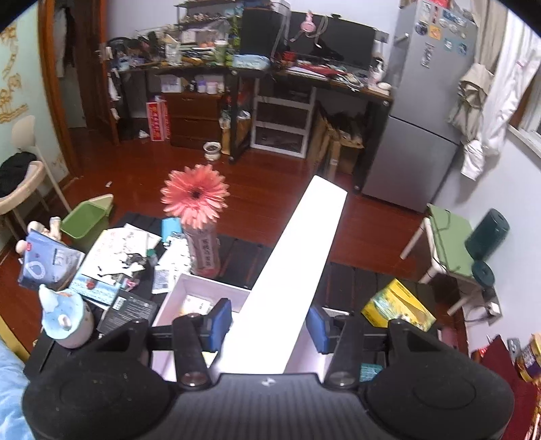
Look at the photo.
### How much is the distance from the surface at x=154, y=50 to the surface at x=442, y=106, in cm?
211.5

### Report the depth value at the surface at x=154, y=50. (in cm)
142.3

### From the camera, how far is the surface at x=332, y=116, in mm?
1718

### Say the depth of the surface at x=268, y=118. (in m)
1.772

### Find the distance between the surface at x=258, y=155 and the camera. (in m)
1.902

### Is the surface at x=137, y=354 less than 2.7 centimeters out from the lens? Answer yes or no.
no

